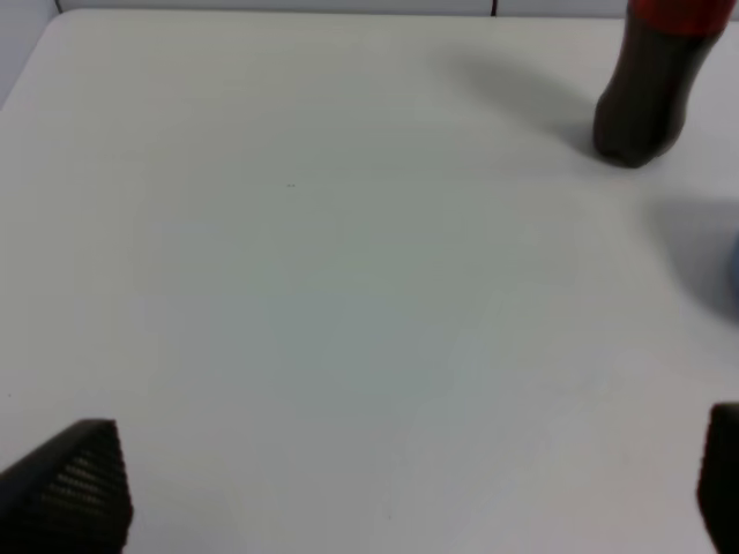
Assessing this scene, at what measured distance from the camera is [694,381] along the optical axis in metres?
0.413

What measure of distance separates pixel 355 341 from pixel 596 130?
0.845ft

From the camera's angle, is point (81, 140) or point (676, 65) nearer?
point (676, 65)

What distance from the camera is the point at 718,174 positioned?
1.749ft

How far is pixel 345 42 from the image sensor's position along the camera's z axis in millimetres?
646

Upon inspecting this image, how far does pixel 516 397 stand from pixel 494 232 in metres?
0.132

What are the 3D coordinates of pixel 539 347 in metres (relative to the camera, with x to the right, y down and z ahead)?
(0.104, 0.046, 0.427)

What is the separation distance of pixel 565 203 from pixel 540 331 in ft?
0.393

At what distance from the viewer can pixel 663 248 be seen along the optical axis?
0.482 m

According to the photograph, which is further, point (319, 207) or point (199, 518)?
point (319, 207)

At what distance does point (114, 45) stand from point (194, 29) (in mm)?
73

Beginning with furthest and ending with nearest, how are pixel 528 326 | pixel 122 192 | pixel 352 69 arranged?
pixel 352 69
pixel 122 192
pixel 528 326

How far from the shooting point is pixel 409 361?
0.419 m

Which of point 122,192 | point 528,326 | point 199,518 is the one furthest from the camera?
point 122,192

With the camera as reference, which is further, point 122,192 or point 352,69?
point 352,69

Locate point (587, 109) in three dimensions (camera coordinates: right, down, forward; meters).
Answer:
(0.180, -0.135, 0.583)

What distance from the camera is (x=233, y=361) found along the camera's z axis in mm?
418

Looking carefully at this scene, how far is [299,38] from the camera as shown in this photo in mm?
648

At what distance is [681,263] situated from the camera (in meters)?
0.472

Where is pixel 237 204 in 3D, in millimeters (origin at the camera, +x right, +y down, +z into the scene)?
(-95, -49, 506)

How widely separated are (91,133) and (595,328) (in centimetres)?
40.4

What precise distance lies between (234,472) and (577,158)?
0.345 meters

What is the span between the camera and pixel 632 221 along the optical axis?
49.9cm
